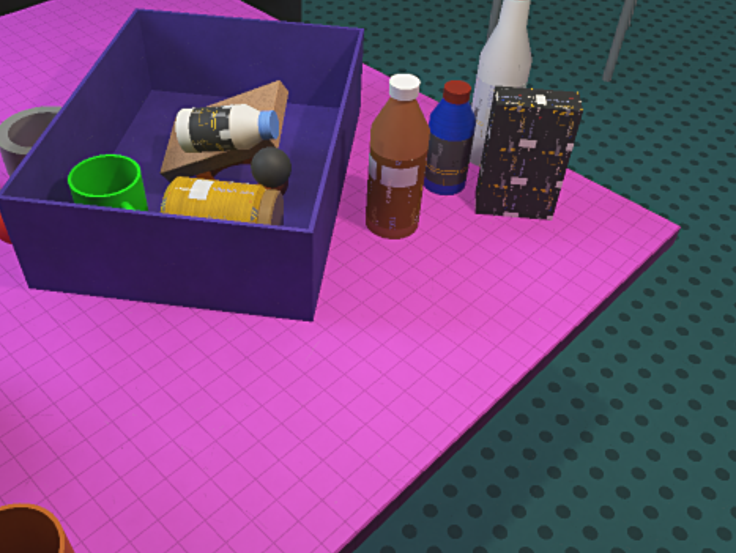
farther target (the bottle at x=397, y=163, the spot at x=191, y=21) = the spot at x=191, y=21
shallower of the spot at x=560, y=141 and the spot at x=249, y=85 = the spot at x=560, y=141
depth to the spot at x=115, y=93 = 939 millimeters
